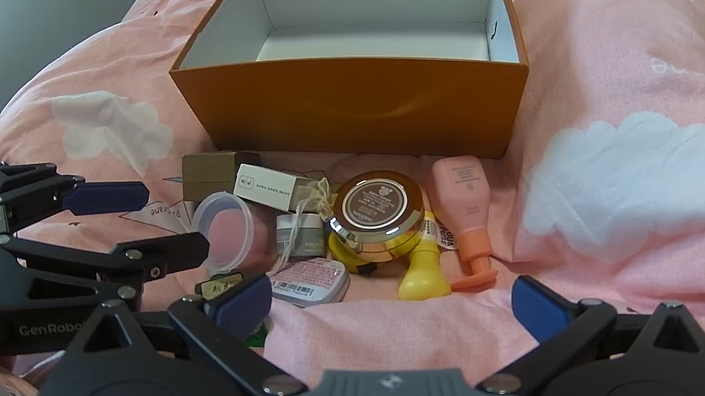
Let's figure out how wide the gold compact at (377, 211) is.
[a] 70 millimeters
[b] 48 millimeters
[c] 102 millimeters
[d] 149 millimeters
a
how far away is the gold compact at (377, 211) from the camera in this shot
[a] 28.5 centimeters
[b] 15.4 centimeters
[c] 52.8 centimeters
a
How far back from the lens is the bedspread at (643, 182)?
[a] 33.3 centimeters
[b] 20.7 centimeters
b
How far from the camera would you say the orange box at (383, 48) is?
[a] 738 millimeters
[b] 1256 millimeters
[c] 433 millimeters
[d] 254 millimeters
c
